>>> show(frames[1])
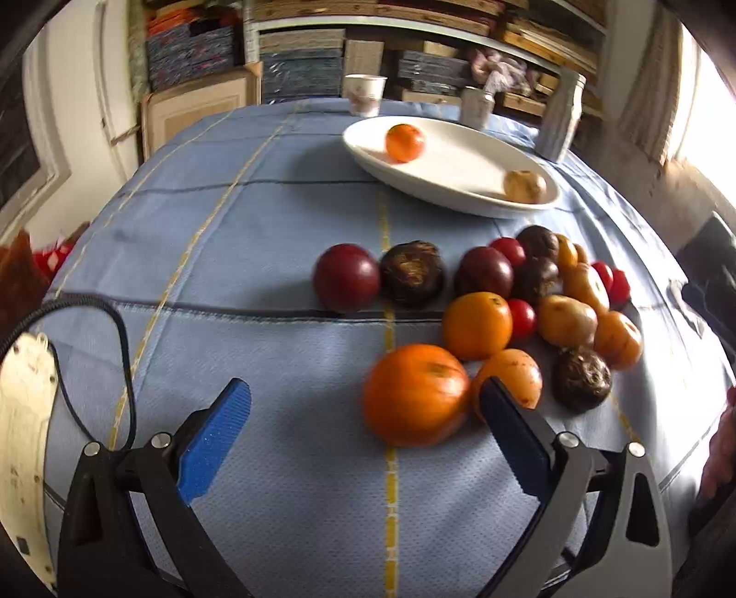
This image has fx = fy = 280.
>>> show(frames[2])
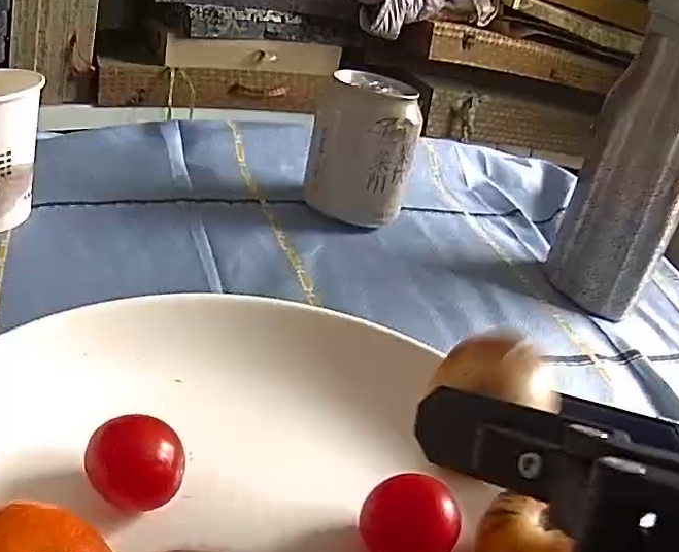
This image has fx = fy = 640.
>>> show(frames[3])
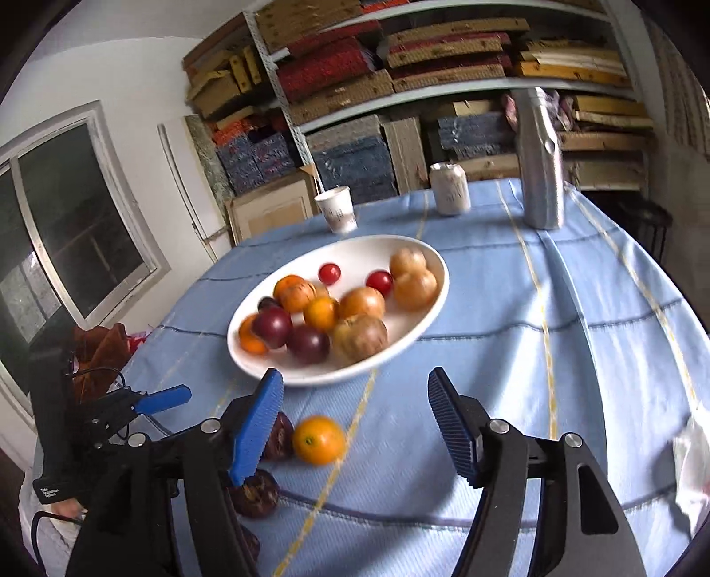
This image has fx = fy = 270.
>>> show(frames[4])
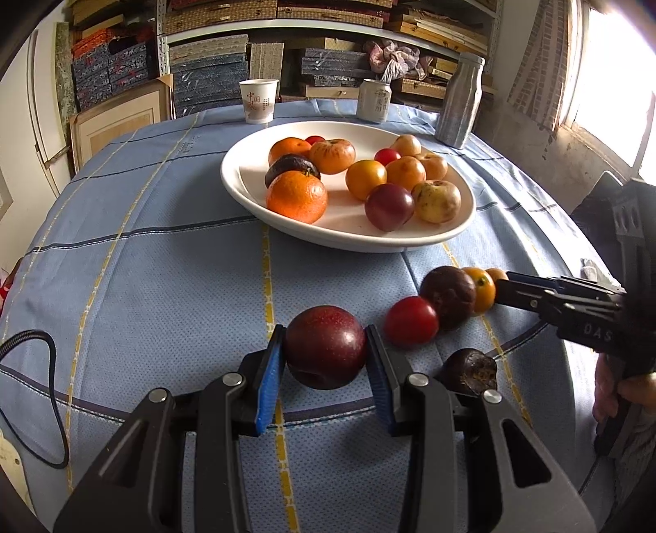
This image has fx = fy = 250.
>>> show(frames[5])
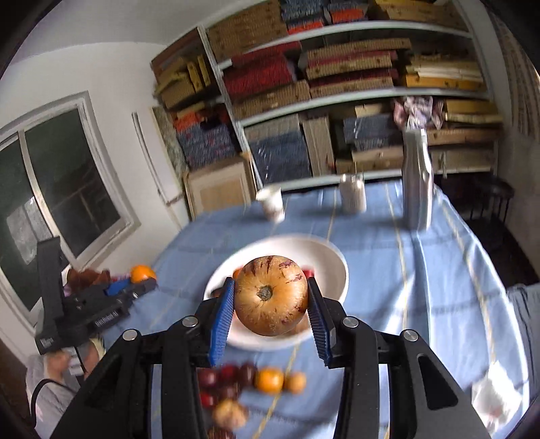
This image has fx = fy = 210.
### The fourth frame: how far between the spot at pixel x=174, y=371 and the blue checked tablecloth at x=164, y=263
about 9.2 cm

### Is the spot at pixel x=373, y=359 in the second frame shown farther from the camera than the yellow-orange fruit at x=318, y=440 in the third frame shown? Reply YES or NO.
YES

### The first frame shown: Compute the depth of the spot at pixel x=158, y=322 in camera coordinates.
about 15.2 cm

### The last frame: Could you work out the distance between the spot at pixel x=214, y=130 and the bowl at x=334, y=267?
about 150.6 cm

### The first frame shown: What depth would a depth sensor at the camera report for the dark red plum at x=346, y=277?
about 14.7 cm

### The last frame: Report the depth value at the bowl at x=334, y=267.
about 34.2 cm

